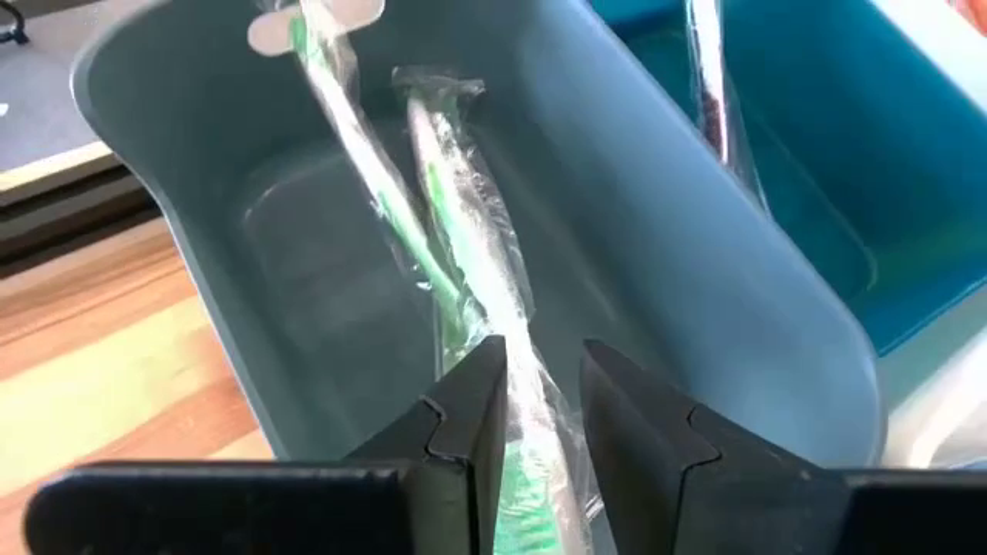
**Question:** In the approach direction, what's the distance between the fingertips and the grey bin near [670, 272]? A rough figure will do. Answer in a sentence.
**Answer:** Along the tool axis, the grey bin near [670, 272] sits beyond the tool tip by 7 centimeters.

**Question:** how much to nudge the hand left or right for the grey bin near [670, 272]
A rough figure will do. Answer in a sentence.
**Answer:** The arm's lateral step to align the jaws with the grey bin near [670, 272] is 5 centimeters to the right.

